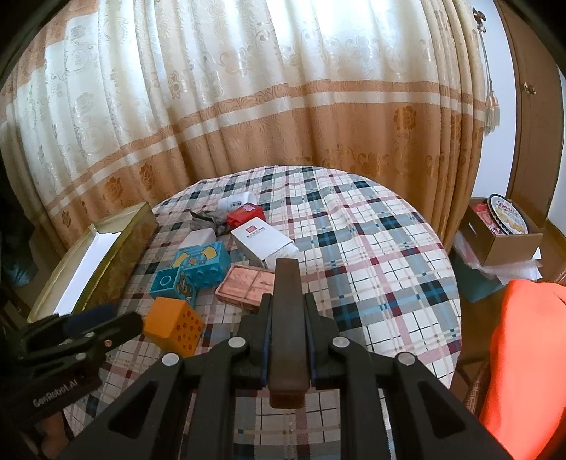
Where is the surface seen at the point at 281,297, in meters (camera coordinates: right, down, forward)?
(-0.002, 0.027, 0.108)

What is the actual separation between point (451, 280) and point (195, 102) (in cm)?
59.9

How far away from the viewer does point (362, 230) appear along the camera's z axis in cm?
24.2

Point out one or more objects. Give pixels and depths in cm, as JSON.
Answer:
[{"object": "plaid-covered counter", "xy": [371, 248], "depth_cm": 21.7}, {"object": "long gold-sided box", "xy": [109, 257], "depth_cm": 21.7}, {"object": "dark brown bar", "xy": [287, 318], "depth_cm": 9.4}]

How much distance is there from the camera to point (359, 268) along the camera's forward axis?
0.199m

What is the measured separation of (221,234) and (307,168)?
0.226 m

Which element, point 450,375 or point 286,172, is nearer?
point 450,375

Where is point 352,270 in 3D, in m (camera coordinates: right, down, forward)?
(0.064, 0.025, 0.202)

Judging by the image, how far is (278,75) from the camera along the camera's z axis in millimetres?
360

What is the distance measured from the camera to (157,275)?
19.4 centimetres

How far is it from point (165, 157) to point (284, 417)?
633mm

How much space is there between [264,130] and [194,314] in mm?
445

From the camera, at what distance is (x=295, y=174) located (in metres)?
0.404

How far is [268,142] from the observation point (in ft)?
1.578

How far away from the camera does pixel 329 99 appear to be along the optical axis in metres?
0.422

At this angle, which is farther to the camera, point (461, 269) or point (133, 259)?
point (461, 269)

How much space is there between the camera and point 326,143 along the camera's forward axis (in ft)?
1.608

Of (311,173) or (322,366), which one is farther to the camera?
(311,173)
